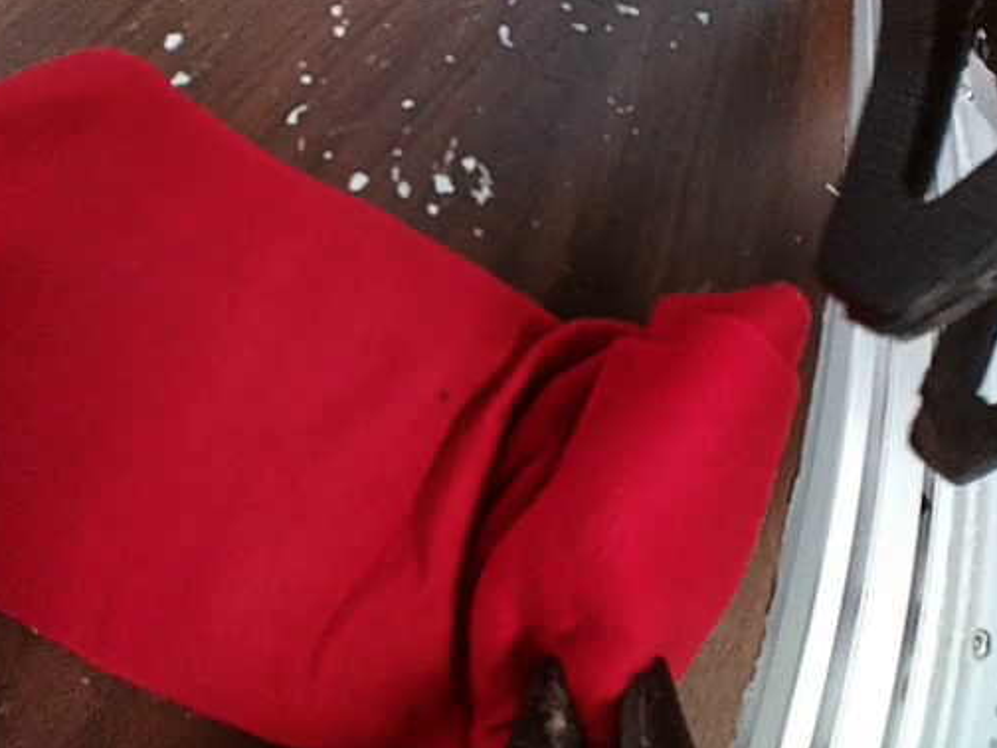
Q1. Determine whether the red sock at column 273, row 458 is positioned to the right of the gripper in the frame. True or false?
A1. false

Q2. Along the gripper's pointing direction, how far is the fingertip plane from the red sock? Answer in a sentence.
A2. I'd say 8 mm.

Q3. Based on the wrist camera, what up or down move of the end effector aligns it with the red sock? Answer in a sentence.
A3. It's 35 mm up.

